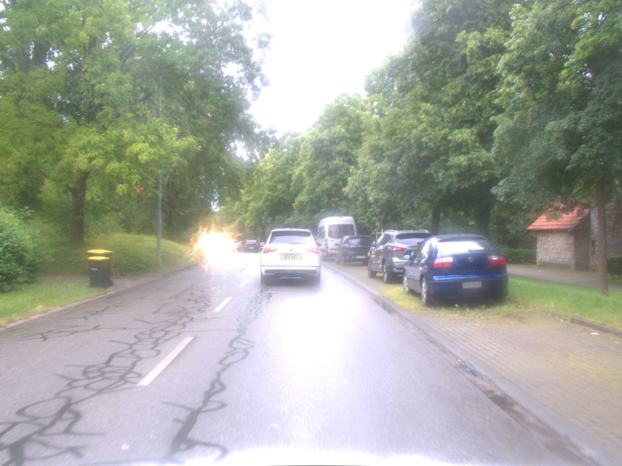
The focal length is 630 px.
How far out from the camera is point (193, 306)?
12960 mm

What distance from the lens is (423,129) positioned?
25833 millimetres

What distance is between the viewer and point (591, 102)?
16.7 m

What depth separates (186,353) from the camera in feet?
25.5

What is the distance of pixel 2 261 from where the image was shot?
46.8 feet

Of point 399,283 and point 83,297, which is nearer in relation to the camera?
point 83,297

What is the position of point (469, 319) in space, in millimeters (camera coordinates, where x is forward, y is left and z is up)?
(10822, -2724, -1428)

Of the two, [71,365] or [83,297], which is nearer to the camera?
[71,365]

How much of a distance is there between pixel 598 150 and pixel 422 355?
10.5m

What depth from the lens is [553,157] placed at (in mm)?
16690

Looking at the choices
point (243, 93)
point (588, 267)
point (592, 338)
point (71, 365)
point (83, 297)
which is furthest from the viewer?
point (588, 267)

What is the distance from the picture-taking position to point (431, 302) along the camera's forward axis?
12.8m

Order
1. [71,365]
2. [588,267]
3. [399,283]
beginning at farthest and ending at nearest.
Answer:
[588,267], [399,283], [71,365]

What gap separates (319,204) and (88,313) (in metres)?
50.3

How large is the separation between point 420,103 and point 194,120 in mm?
10209

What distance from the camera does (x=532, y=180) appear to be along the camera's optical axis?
58.2ft

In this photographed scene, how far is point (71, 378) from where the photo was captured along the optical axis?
22.0 ft

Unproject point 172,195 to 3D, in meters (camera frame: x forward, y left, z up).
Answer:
(41.66, 9.21, 2.37)

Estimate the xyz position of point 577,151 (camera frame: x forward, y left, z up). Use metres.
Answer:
(16.39, -6.99, 2.03)

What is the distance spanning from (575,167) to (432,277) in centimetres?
958

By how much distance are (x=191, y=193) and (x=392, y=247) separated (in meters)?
27.1

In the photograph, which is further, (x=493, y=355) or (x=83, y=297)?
(x=83, y=297)

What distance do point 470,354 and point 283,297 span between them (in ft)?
24.9
